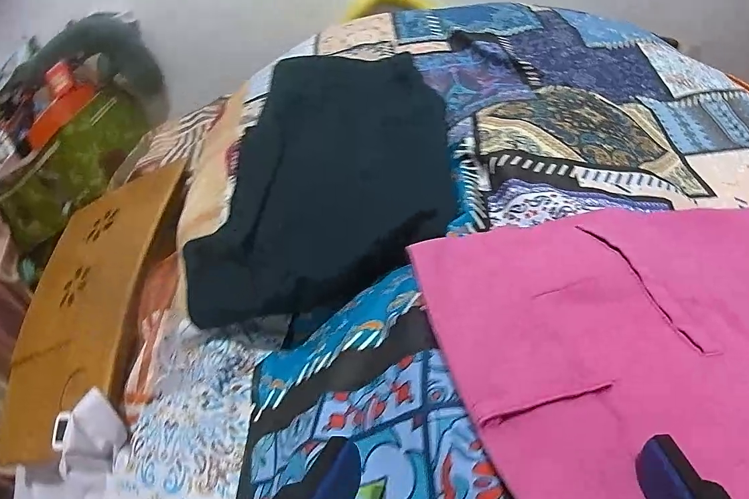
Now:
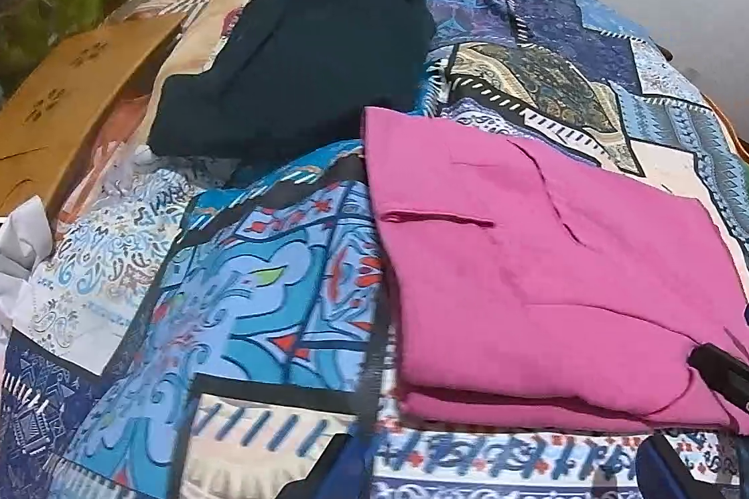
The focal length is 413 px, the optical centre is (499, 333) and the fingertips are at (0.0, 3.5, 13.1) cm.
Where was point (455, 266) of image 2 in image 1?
[587, 474]
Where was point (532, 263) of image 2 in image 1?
[667, 422]
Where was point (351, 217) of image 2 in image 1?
[441, 407]
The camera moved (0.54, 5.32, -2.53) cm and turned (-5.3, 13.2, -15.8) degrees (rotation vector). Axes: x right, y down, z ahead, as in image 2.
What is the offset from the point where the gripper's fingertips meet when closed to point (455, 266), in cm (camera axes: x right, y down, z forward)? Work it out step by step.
Match in image 1: (587, 474)
Lens distortion: small
With the camera's turn undone = (587, 474) rotated by (5.3, -13.2, 15.8) degrees = (456, 436)
Disparity in y = 436 - 266 = 170 px
Pixels from centre = 436 - 333 = 103 px
Depth = (focal length * move down - pixels from centre * move ahead) / disparity = (413 * 5.32 - 103 * (-2.53)) / 170 = (2197.16 - (-260.59)) / 170 = 2457.75 / 170 = 14.5 cm
Right of the camera = (x - centre x) * depth / focal length = (455 - 499) * 14.5 / 413 = -1.5 cm
Down from the camera = (y - centre y) * depth / focal length = (266 - 333) * 14.5 / 413 = -2.4 cm
Offset = (right, down, depth) - fingertips = (-1.5, -2.4, 14.5) - (0.0, 3.5, 13.1) = (-1.5, -5.9, 1.4) cm
Between the fingers? no
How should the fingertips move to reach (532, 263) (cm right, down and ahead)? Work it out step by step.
Match in image 1: (667, 422)
Lens distortion: small
With the camera's turn undone = (667, 422) rotated by (5.3, -13.2, 15.8) degrees = (540, 406)
Disparity in y = 406 - 263 = 143 px
Pixels from centre = 406 - 333 = 73 px
Depth = (focal length * move down - pixels from centre * move ahead) / disparity = (413 * 5.32 - 73 * (-2.53)) / 143 = (2197.16 - (-184.69)) / 143 = 2381.85 / 143 = 16.7 cm
Right of the camera = (x - centre x) * depth / focal length = (532 - 499) * 16.7 / 413 = 1.3 cm
Down from the camera = (y - centre y) * depth / focal length = (263 - 333) * 16.7 / 413 = -2.8 cm
Offset = (right, down, depth) - fingertips = (1.3, -2.8, 16.7) - (0.0, 3.5, 13.1) = (1.3, -6.3, 3.6) cm
Between the fingers? no
